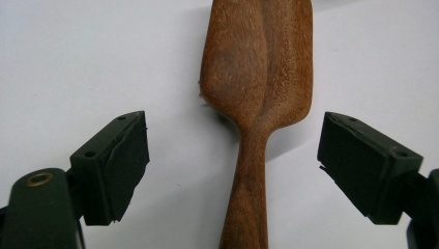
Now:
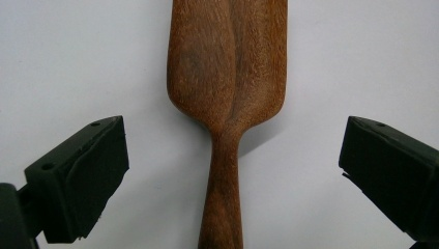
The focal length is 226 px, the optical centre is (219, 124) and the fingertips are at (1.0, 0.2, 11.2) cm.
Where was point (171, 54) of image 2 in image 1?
[206, 54]
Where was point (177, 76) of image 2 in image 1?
[211, 72]
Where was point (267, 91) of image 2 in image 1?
[296, 94]
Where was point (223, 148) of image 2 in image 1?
[252, 143]
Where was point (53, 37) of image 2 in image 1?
[95, 38]
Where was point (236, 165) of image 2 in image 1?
[264, 163]
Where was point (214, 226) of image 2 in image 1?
[240, 224]
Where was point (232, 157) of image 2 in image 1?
[260, 153]
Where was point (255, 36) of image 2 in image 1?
[285, 45]
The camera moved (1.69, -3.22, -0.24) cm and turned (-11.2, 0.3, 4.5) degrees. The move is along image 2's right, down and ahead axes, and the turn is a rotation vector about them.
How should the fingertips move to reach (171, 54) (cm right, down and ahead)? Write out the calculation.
Same point in image 1: (206, 54)
Lens distortion: small
With the camera's turn undone = (206, 54) rotated by (11.2, -0.3, -4.5) degrees = (196, 3)
Shift in y = 3 − 54 = -51 px
Pixels from centre = 3 − 124 = -121 px
Depth = (focal length × move down − pixels from centre × move ahead) / shift = (226 × (-3.22) − (-121) × (-0.24)) / (-51) = (-727.72 − 29.04) / (-51) = -756.76 / (-51) = 14.8 cm
Right of the camera = (x − centre x) × depth / focal length = (171 − 219) × 14.8 / 226 = -3.1 cm
Down from the camera = (y − centre y) × depth / focal length = (54 − 124) × 14.8 / 226 = -4.6 cm
From the fingertips = (right, down, depth) − fingertips = (-3.1, -4.6, 14.8) − (1.0, 0.2, 11.2) = (-4.1, -4.8, 3.6) cm
If I closed now, would that point be between the fingertips? no
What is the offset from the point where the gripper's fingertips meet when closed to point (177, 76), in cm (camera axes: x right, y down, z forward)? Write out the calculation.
Same point in image 1: (211, 72)
Lens distortion: small
With the camera's turn undone = (211, 72) rotated by (11.2, -0.3, -4.5) degrees = (203, 24)
Shift in y = 24 − 76 = -52 px
Pixels from centre = 24 − 124 = -100 px
Depth = (focal length × move down − pixels from centre × move ahead) / shift = (226 × (-3.22) − (-100) × (-0.24)) / (-52) = (-727.72 − 24) / (-52) = -751.72 / (-52) = 14.5 cm
Right of the camera = (x − centre x) × depth / focal length = (177 − 219) × 14.5 / 226 = -2.7 cm
Down from the camera = (y − centre y) × depth / focal length = (76 − 124) × 14.5 / 226 = -3.1 cm
From the fingertips = (right, down, depth) − fingertips = (-2.7, -3.1, 14.5) − (1.0, 0.2, 11.2) = (-3.7, -3.3, 3.3) cm
If I closed now, would that point be between the fingertips? no
